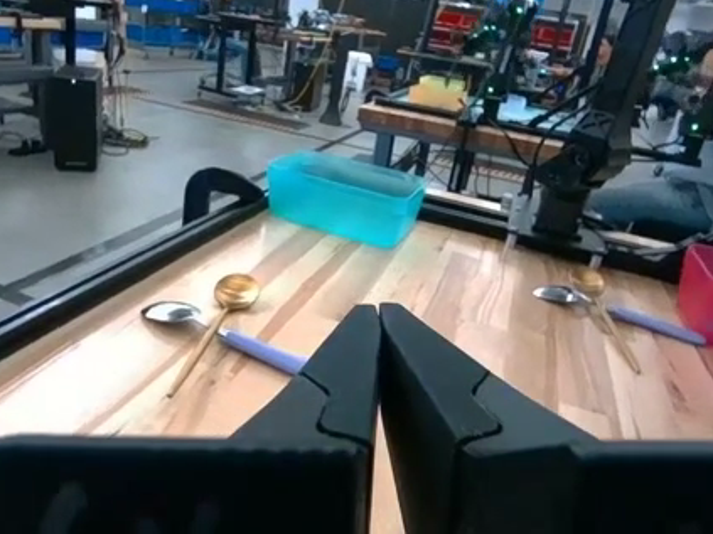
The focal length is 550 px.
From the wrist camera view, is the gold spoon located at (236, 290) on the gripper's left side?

Yes.

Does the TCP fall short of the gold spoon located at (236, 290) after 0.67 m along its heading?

No.

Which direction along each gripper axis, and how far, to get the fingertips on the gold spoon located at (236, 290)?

Left 0.095 m, then down 0.153 m, then forward 0.335 m.

